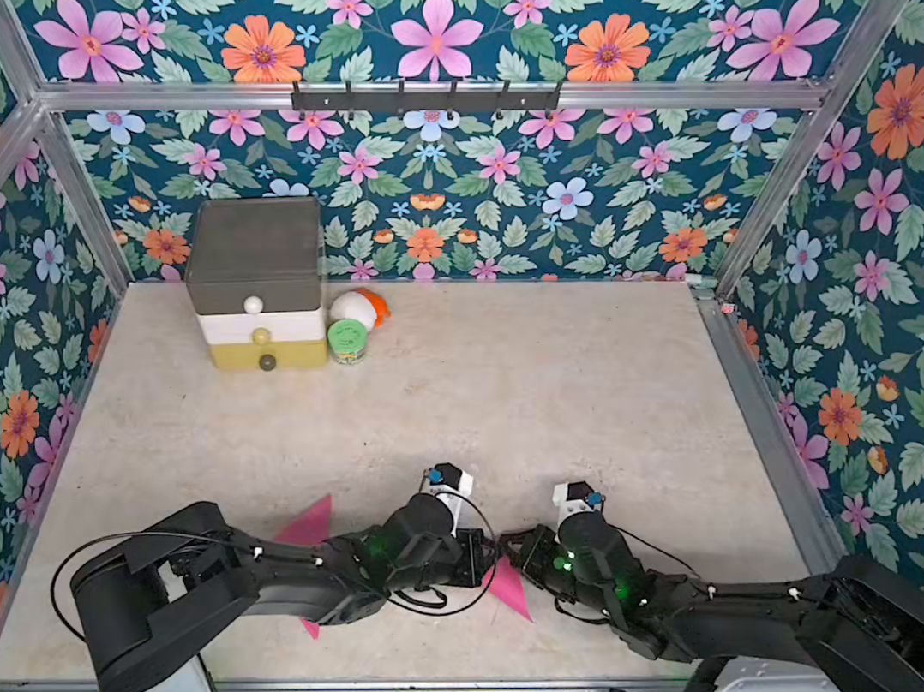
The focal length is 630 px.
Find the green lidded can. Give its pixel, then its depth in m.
(348, 340), 1.070 m
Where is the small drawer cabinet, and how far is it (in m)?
(255, 290), 0.956 m
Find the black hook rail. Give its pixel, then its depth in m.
(350, 102), 0.931 m
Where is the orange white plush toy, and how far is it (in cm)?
(356, 303), 111.9 cm
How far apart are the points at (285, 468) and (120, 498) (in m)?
0.251
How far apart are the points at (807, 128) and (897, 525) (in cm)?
59.7
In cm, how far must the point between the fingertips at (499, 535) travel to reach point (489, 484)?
9.1
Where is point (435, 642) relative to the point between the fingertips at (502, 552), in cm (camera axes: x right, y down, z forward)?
-9.1, 11.3, -1.4
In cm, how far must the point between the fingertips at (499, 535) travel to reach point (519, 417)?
22.1
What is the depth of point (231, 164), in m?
1.059
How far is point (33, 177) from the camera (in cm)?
98.2
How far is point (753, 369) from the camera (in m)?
1.154
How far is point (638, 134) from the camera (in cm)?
101.5
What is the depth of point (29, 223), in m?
0.975
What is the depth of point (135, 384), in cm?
108.4
